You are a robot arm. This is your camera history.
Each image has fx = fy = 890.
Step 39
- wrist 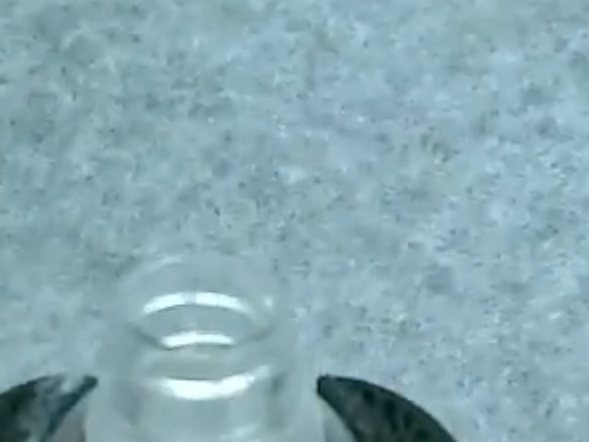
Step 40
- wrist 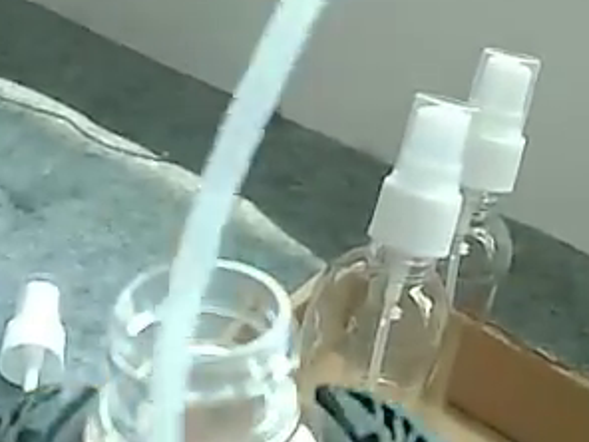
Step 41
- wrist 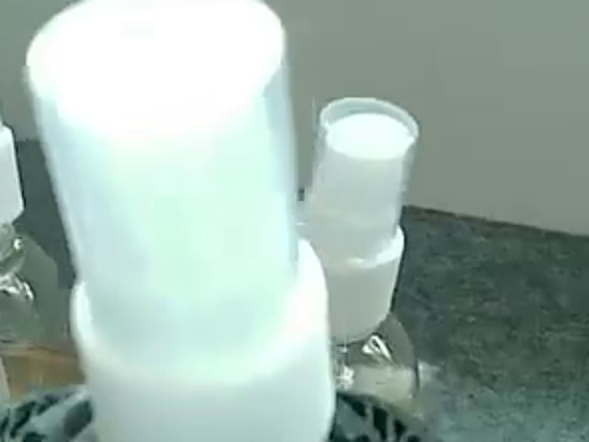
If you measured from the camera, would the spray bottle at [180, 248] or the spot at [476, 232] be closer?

The spray bottle at [180, 248].

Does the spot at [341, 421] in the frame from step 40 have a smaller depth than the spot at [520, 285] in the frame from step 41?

Yes.

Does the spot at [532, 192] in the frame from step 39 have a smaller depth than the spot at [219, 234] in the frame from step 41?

No.

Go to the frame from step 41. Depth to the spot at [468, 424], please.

29.4 cm.

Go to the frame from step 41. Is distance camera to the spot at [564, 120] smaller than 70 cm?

Yes.

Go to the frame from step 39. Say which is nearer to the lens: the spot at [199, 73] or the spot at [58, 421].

The spot at [58, 421].

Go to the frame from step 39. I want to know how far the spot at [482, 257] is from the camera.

23.1 cm.

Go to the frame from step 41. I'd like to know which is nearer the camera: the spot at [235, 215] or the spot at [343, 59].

The spot at [235, 215].

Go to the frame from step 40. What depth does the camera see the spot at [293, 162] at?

49.1 cm.

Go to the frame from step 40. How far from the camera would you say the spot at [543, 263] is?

46.1 cm.

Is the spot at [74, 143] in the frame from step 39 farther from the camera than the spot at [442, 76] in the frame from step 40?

No.

